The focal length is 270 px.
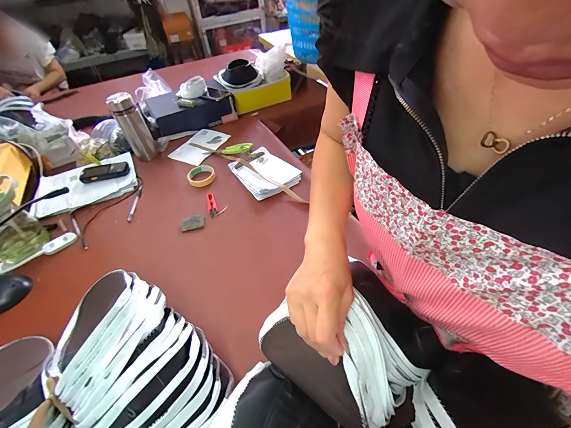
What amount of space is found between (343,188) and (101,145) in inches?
38.30

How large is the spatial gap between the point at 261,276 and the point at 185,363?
0.30 meters

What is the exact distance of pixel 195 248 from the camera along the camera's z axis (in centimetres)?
70.8

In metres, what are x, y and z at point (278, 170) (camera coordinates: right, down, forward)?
(-0.022, -0.139, 0.858)

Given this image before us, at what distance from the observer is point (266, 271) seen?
0.69 m

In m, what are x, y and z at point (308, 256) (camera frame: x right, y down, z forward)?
(0.031, 0.057, 0.364)

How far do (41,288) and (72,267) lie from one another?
0.07 metres

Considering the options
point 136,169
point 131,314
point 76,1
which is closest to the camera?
point 131,314

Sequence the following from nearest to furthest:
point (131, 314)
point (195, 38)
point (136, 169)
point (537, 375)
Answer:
point (537, 375), point (131, 314), point (136, 169), point (195, 38)

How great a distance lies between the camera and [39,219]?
0.82 metres

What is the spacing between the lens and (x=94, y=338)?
411mm

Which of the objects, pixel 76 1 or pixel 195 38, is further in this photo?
pixel 195 38

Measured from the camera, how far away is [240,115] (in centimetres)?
112.5

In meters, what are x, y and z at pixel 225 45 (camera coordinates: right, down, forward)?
(-0.483, -1.358, 2.183)

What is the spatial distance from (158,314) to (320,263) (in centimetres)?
31.1

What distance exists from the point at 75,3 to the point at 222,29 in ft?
3.41

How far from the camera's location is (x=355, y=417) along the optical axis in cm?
32.0

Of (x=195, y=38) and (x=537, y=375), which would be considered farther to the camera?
(x=195, y=38)

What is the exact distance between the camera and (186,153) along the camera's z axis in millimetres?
987

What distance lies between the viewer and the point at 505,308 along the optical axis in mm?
203

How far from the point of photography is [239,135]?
1.02 meters

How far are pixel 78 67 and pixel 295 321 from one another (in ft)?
8.38

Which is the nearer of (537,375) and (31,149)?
(537,375)
